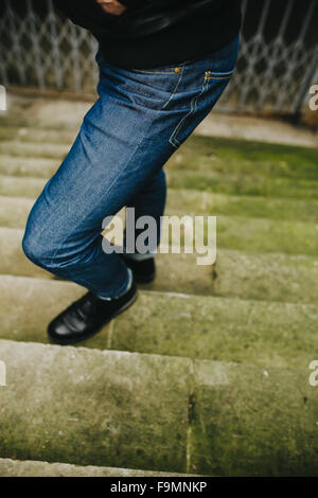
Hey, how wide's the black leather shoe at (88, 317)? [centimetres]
Roughly 10.5 cm

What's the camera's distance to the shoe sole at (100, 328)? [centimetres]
Roughly 130.8 cm

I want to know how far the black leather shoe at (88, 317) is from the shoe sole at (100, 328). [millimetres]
Roughly 56 mm

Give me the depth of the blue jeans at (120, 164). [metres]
Roughly 0.956 m

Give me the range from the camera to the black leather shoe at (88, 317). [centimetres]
Roughly 127.8 cm

